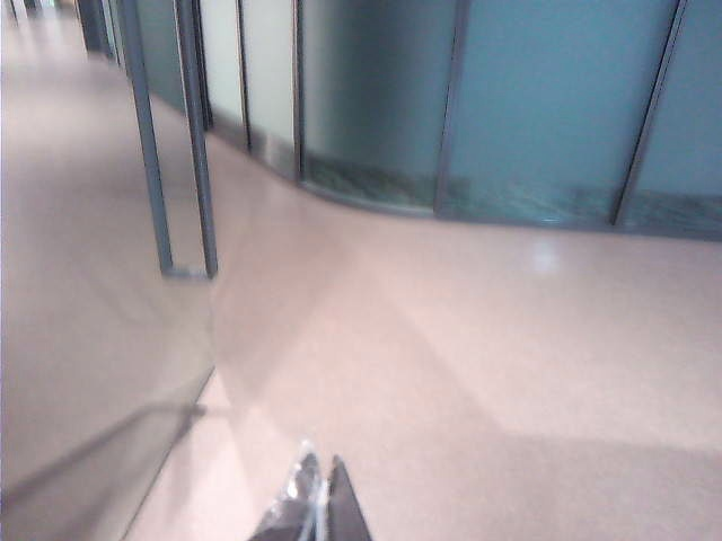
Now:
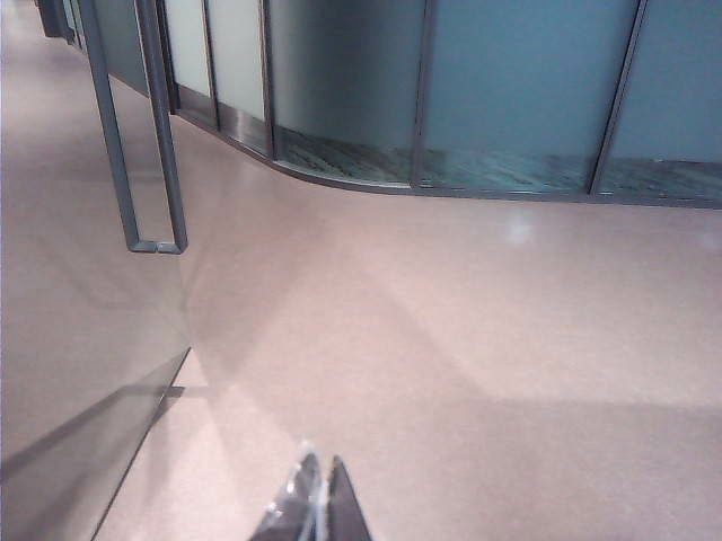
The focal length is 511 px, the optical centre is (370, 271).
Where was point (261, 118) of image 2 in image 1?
[289, 139]
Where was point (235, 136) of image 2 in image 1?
[264, 156]
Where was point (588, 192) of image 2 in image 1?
[613, 222]
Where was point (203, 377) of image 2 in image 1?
[226, 397]
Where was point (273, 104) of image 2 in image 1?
[302, 126]
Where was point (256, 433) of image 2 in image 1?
[274, 456]
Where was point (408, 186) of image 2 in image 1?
[432, 211]
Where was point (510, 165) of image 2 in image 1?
[534, 193]
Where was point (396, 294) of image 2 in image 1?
[416, 321]
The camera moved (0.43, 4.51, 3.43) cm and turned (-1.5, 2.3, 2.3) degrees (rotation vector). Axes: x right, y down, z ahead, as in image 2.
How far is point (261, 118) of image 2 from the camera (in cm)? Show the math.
Match in image 1: (289, 139)
Lens distortion: small
Corrected for the turn = (289, 139) rotated by (1.5, -2.3, -2.3) degrees = (262, 127)
Shift in y = 127 - 118 = 9 px, too small to triangulate
Estimated depth ≈ 294.1 cm
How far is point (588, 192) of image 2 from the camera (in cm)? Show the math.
Match in image 1: (613, 222)
Lens distortion: small
Corrected for the turn = (613, 222) rotated by (1.5, -2.3, -2.3) degrees = (587, 200)
Shift in y = 200 - 192 = 8 px, too small to triangulate
Estimated depth ≈ 270.3 cm
